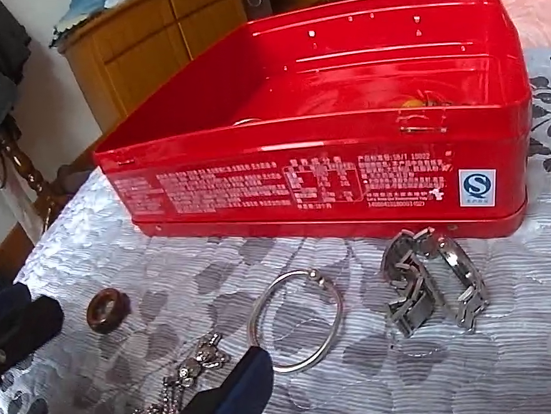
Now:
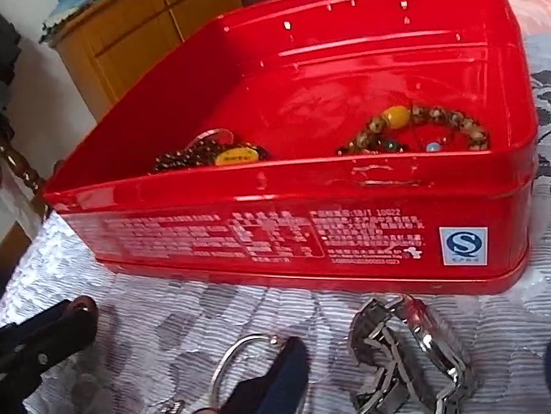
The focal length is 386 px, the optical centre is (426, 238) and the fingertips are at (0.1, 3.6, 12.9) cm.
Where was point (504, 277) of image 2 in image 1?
[508, 218]
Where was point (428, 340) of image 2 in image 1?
[453, 256]
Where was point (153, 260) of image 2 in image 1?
[197, 217]
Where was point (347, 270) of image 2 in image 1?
[380, 214]
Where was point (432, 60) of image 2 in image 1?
[440, 69]
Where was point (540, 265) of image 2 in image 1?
[536, 217]
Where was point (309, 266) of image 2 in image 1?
[348, 211]
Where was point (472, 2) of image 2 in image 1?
[477, 17]
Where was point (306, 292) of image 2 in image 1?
[340, 239]
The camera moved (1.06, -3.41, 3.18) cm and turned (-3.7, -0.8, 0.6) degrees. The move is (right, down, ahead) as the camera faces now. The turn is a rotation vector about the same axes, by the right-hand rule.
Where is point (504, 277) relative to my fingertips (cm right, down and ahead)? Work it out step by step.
In image 1: (508, 218)
Lens distortion: small
Corrected for the turn = (508, 218) rotated by (3.7, 0.8, -0.6) degrees = (514, 192)
Disparity in y = 192 - 277 = -85 px
Pixels from centre = 192 - 238 = -46 px
Depth = (focal length * move down - pixels from centre * move ahead) / disparity = (386 * (-3.41) - (-46) * 3.18) / (-85) = (-1316.26 - (-146.28)) / (-85) = -1169.98 / (-85) = 13.8 cm
Right of the camera = (x - centre x) * depth / focal length = (504 - 426) * 13.8 / 386 = 2.8 cm
Down from the camera = (y - centre y) * depth / focal length = (277 - 238) * 13.8 / 386 = 1.4 cm
Offset = (right, down, depth) - fingertips = (2.8, 1.4, 13.8) - (0.1, 3.6, 12.9) = (2.7, -2.2, 0.9) cm
Would the fingertips close on that exact spot? no
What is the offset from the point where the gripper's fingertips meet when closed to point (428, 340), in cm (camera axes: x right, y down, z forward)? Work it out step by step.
In image 1: (453, 256)
Lens distortion: small
Corrected for the turn = (453, 256) rotated by (3.7, 0.8, -0.6) degrees = (458, 231)
Disparity in y = 231 - 340 = -109 px
Pixels from centre = 231 - 238 = -7 px
Depth = (focal length * move down - pixels from centre * move ahead) / disparity = (386 * (-3.41) - (-7) * 3.18) / (-109) = (-1316.26 - (-22.26)) / (-109) = -1294 / (-109) = 11.9 cm
Right of the camera = (x - centre x) * depth / focal length = (428 - 426) * 11.9 / 386 = 0.1 cm
Down from the camera = (y - centre y) * depth / focal length = (340 - 238) * 11.9 / 386 = 3.1 cm
Offset = (right, down, depth) - fingertips = (0.1, 3.1, 11.9) - (0.1, 3.6, 12.9) = (0.0, -0.5, -1.0) cm
Would the fingertips close on that exact spot? yes
